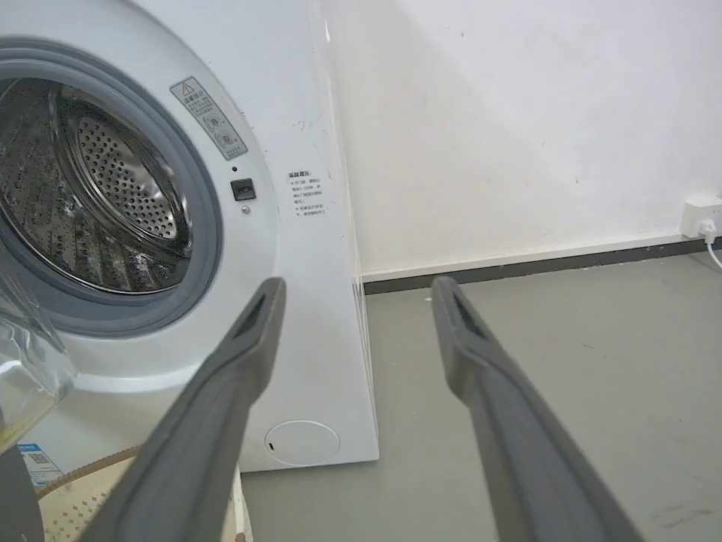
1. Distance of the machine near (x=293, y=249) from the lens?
39.6 centimeters
